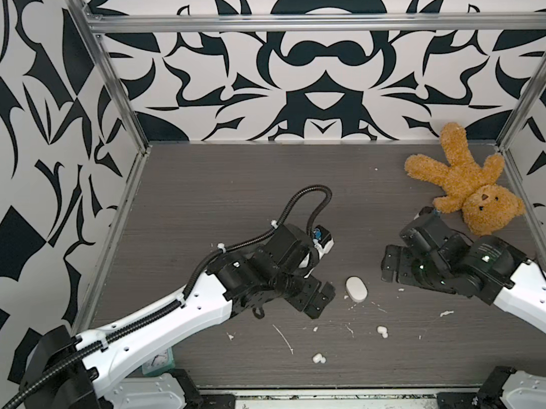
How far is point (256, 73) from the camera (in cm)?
109.1
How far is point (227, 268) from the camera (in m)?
0.548
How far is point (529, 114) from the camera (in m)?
1.167
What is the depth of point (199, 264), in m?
0.538
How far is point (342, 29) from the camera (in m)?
0.989
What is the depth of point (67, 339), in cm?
42.5
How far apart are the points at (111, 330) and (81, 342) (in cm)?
3.0
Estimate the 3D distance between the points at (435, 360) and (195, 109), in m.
0.946
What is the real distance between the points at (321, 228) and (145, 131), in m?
0.819
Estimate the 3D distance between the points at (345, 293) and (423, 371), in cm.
23.3
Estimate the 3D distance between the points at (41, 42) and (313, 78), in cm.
65.4
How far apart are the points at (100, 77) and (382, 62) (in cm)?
78.3
